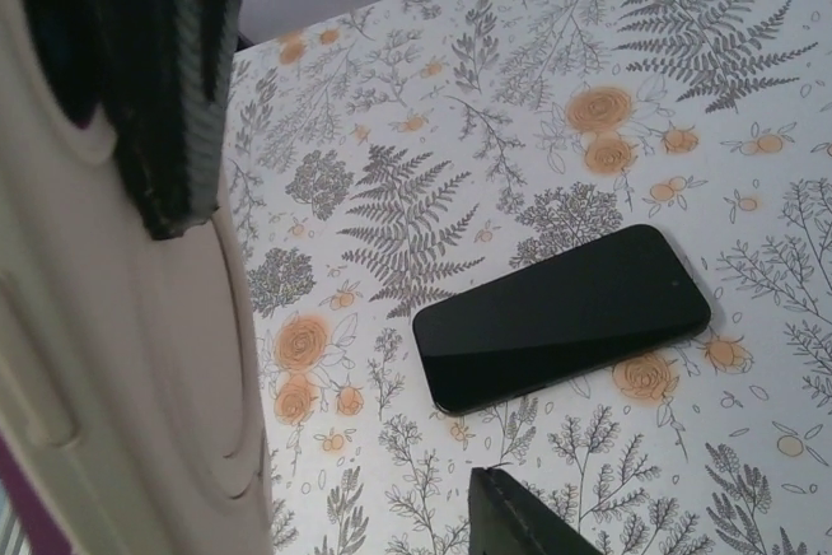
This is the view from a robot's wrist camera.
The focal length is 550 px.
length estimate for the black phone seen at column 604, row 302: 14.7 cm
